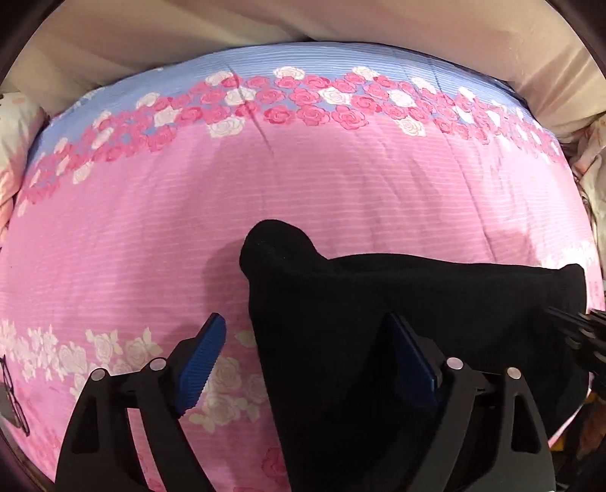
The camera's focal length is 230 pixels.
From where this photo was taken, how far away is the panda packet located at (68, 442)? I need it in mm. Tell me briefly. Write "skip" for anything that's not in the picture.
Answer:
skip
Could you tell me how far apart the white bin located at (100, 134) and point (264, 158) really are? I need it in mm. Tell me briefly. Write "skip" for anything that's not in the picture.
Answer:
skip
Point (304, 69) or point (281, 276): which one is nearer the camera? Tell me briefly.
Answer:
Comparing point (304, 69) with point (281, 276), the nearer to the camera is point (281, 276).
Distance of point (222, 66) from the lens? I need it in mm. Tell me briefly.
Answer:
Looking through the camera, point (222, 66) is about 268 millimeters away.
